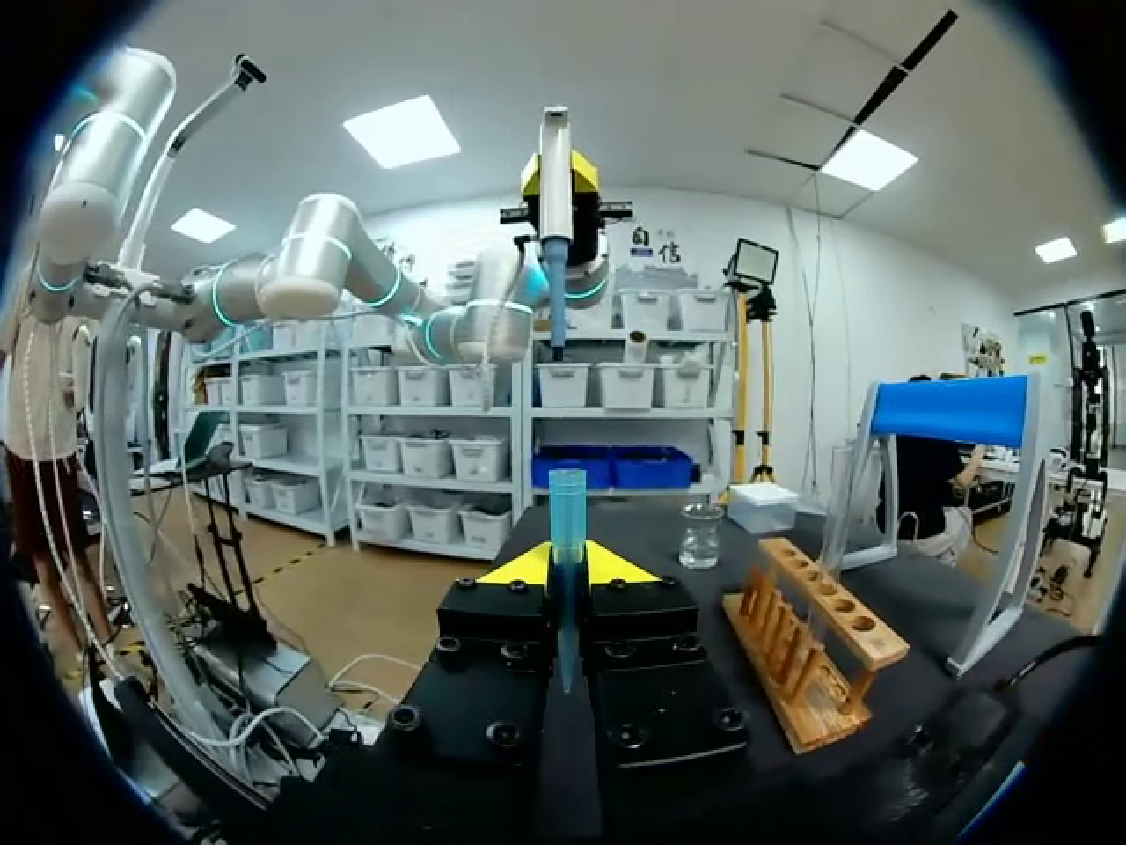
> What's the white box at 623,382's width?
A) 0.27 meters
B) 0.13 meters
A
> How far into the scene is the white box at 623,382, counting from the camera?
A) 1.86 meters
B) 3.15 meters
C) 5.35 meters
A
